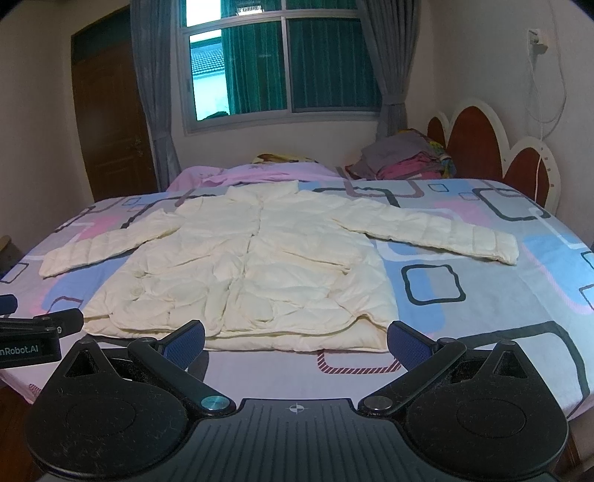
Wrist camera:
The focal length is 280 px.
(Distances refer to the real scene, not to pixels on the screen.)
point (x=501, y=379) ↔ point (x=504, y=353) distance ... 1.8 cm
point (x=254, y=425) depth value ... 5.0 cm
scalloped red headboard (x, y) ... (x=494, y=156)
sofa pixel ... not in frame
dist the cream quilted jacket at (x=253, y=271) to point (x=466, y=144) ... 159.5 cm
